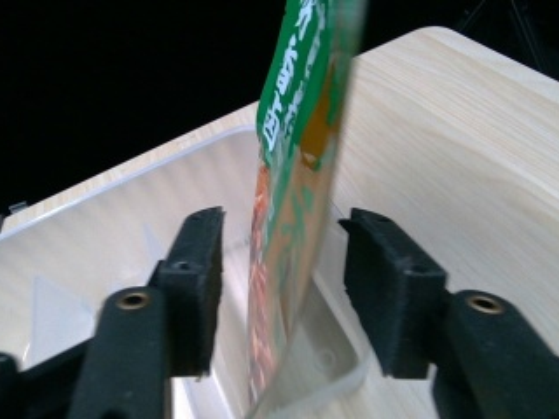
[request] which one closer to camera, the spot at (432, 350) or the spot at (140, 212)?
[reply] The spot at (432, 350).
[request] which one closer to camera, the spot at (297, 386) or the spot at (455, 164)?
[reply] The spot at (297, 386).
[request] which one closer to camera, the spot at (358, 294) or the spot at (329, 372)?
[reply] The spot at (358, 294).
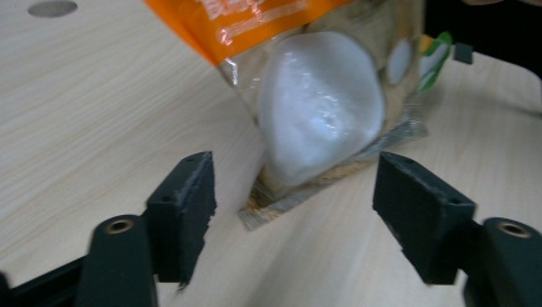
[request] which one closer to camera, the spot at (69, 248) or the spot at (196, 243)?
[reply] The spot at (196, 243).
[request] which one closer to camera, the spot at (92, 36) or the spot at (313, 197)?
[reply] The spot at (313, 197).
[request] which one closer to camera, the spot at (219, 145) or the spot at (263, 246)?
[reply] The spot at (263, 246).
